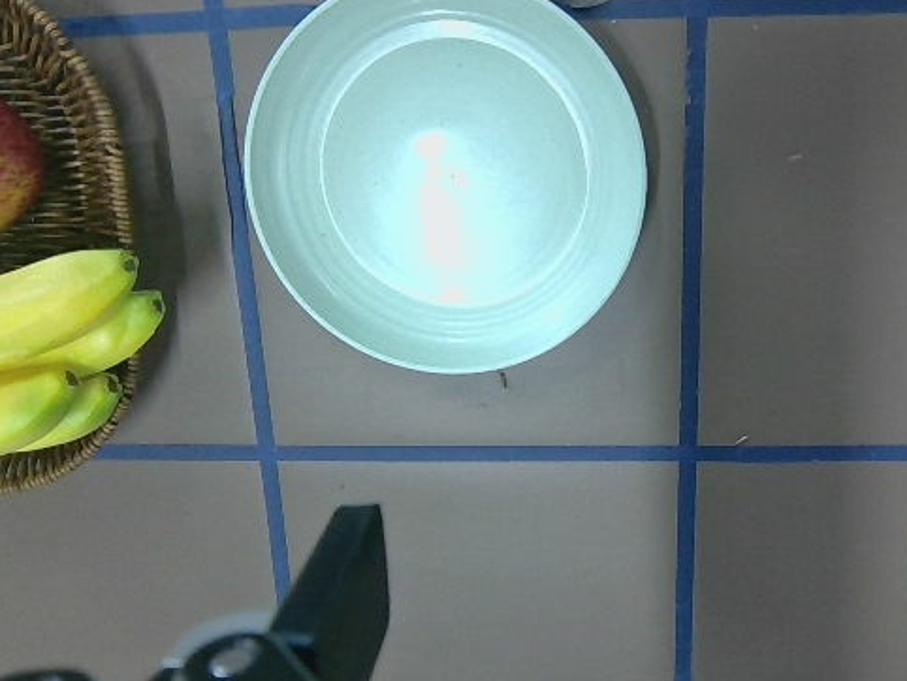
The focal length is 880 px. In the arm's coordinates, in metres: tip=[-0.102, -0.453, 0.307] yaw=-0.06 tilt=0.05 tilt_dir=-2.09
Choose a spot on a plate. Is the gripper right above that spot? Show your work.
Plate: at (446, 157)
Spot straight below the gripper: (635, 237)
Offset right in the picture: about -0.095 m
Offset up in the picture: about 0.039 m
Picture right, in the arm's axes = (cos(yaw), sin(yaw)) = (cos(-0.06), sin(-0.06)) = (0.998, -0.060)
Picture up, in the arm's axes = (-sin(yaw), cos(yaw)) = (0.060, 0.998)
Move = offset right * picture right + offset up * picture up = -0.095 * (0.998, -0.060) + 0.039 * (0.060, 0.998) = (-0.092, 0.045) m
Goal = tip + move = (-0.102, -0.453) + (-0.092, 0.045) = (-0.194, -0.408) m
Distance to move = sqrt((-0.092)^2 + 0.045^2) = 0.102 m
Lined up (within 0.02 m)? 0.102 >= 0.02, so no
